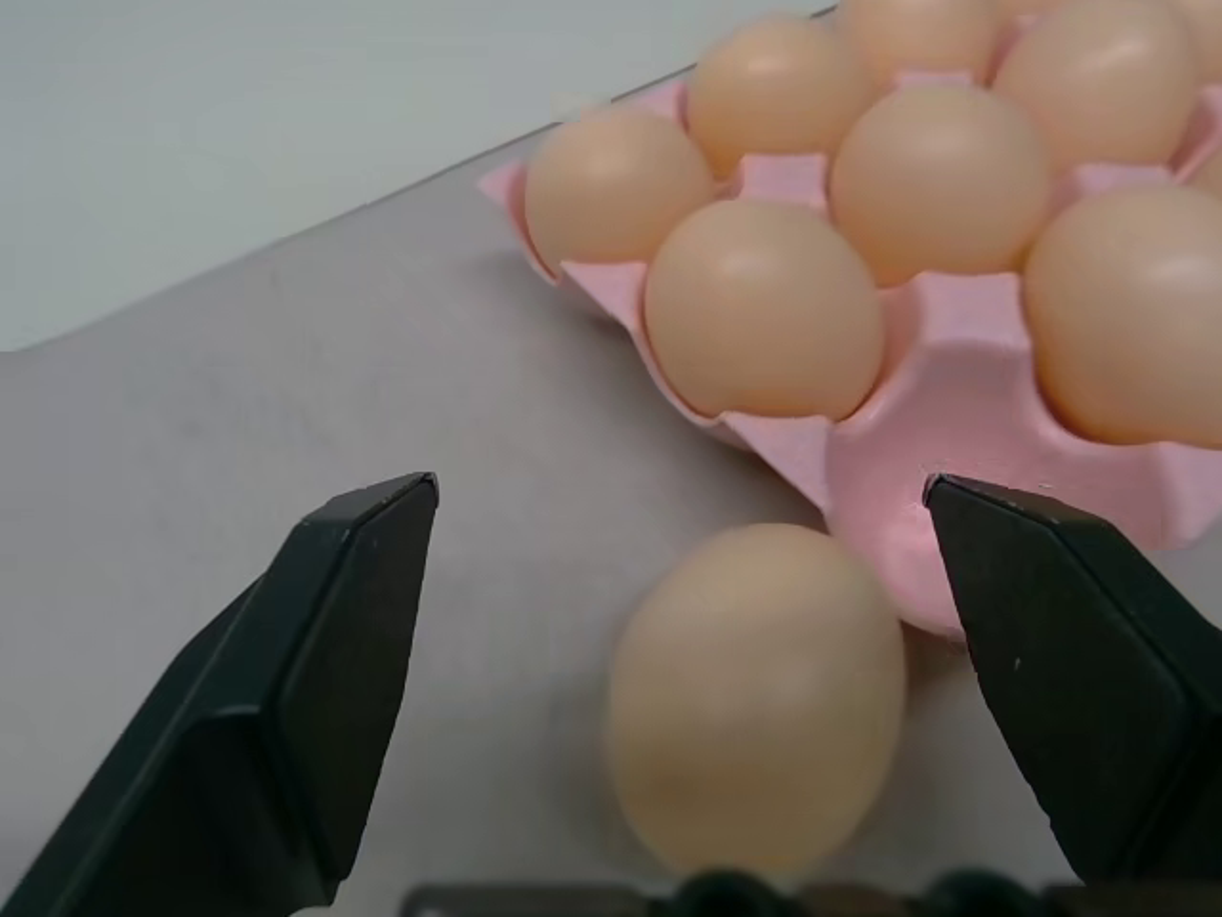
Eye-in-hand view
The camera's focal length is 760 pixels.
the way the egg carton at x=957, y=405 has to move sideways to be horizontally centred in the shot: left.
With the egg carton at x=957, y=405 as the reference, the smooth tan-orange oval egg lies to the left in the picture.
